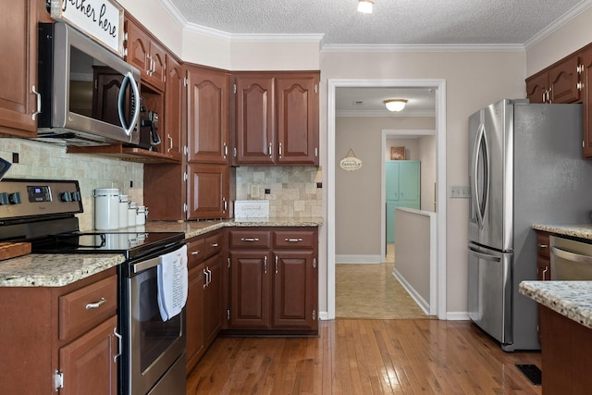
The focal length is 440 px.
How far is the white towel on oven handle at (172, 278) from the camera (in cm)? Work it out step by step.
Edges: (172, 251), (172, 318)
Actual span ≈ 31.6 cm
Span in pixels = 318 - 251 = 67 px
Depth = focal length * actual span / span in pixels = 440 * 31.6 / 67 = 207.5 cm
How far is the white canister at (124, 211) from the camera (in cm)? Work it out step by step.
Edges: (124, 194), (123, 228)
Actual span ≈ 21.2 cm
Span in pixels = sqrt((124 - 123)^2 + (228 - 194)^2) = 34 px
Depth = focal length * actual span / span in pixels = 440 * 21.2 / 34 = 274.4 cm
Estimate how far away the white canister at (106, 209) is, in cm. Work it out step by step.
Edges: (106, 188), (106, 231)
Actual span ≈ 24.9 cm
Span in pixels = 231 - 188 = 43 px
Depth = focal length * actual span / span in pixels = 440 * 24.9 / 43 = 254.8 cm
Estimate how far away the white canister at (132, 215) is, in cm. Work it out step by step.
Edges: (133, 201), (131, 226)
Actual span ≈ 16.7 cm
Span in pixels = sqrt((133 - 131)^2 + (226 - 201)^2) = 25 px
Depth = focal length * actual span / span in pixels = 440 * 16.7 / 25 = 293.9 cm
